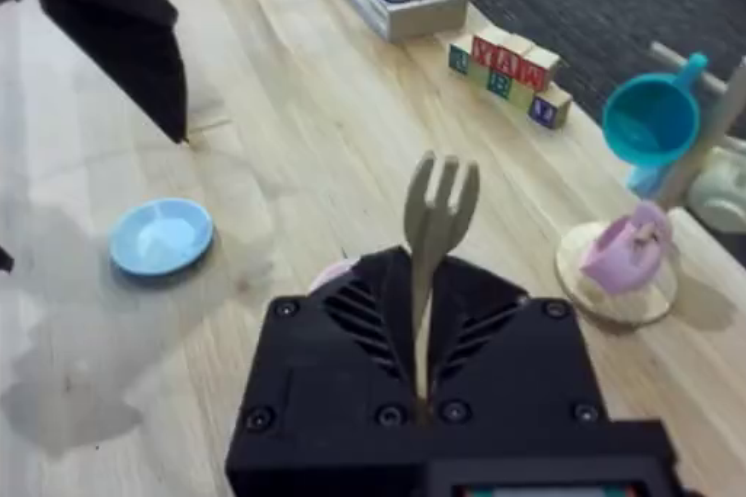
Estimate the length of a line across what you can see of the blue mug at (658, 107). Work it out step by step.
True span ≈ 5.5 cm
Opposite edges: (646, 74), (678, 157)
Apparent span = sqrt((678 - 646)^2 + (157 - 74)^2) = 89 px
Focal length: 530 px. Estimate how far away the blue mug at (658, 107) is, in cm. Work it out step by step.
Distance = focal length * true span / apparent span = 530 * 5.5 / 89 = 32.8 cm
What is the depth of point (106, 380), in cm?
36.4
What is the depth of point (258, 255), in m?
0.438
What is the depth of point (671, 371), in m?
0.396
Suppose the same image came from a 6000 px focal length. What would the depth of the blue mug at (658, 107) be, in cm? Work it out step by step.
Distance = focal length * true span / apparent span = 6000 * 5.5 / 89 = 370.8 cm
